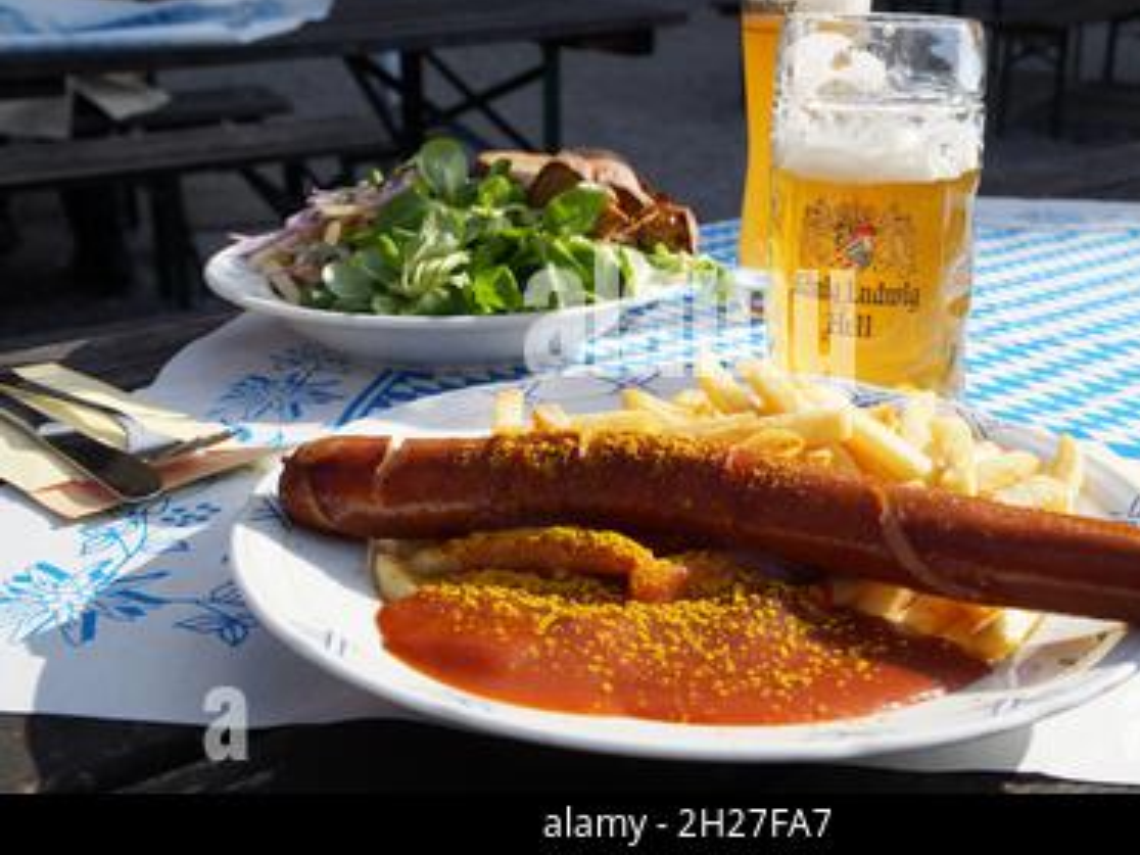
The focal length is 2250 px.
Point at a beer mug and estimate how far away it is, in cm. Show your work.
Pixel: (874, 197)
Edge pixels: (868, 381), (881, 16)
Size in pixels = √((881 − 868)² + (381 − 16)²) = 365 px
Real size ≈ 14.6 cm
Distance = focal length × real size / size in pixels = 2250 × 14.6 / 365 = 90.0 cm
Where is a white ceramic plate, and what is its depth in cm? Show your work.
Pixel: (350, 642)
Edge pixels: (240, 577), (1132, 669)
Size in pixels = √((1132 − 240)² + (669 − 577)²) = 897 px
Real size ≈ 26.5 cm
Distance = focal length × real size / size in pixels = 2250 × 26.5 / 897 = 66.5 cm
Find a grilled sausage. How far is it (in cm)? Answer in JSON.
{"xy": [767, 516], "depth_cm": 68.3}
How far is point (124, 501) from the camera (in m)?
0.82
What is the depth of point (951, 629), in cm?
68.9
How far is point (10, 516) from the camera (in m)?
0.81
